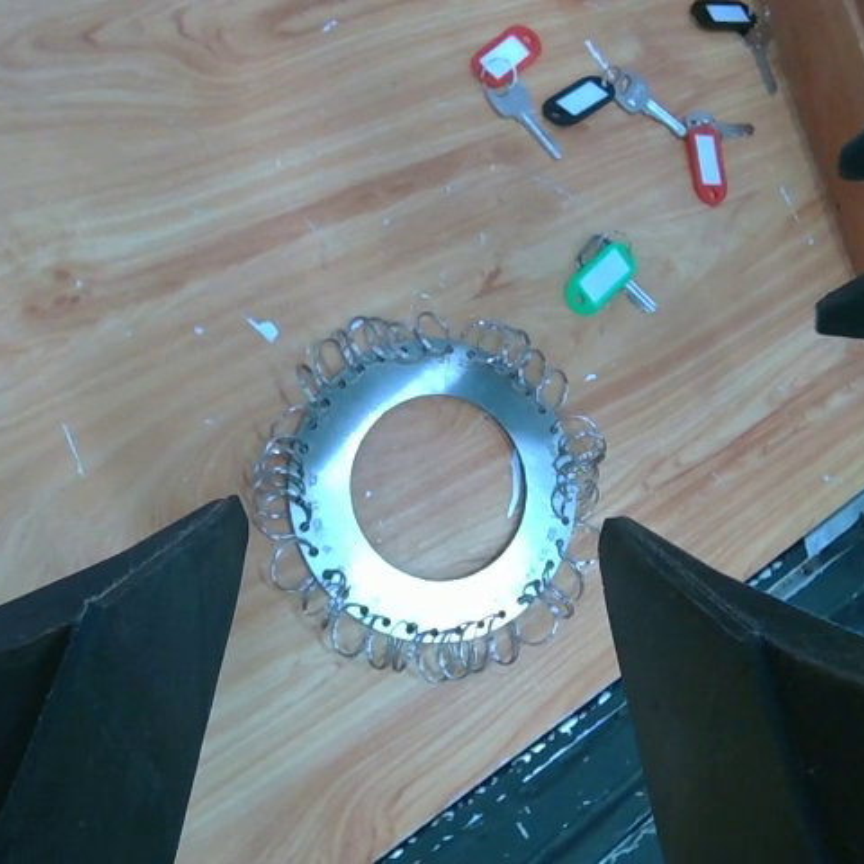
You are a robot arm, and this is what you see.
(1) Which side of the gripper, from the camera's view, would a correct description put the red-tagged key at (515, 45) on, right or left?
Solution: Right
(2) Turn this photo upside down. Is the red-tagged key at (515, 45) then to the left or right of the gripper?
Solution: Left
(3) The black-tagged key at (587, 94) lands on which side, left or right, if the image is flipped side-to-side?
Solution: Left
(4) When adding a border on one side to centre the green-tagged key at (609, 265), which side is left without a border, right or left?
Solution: Left
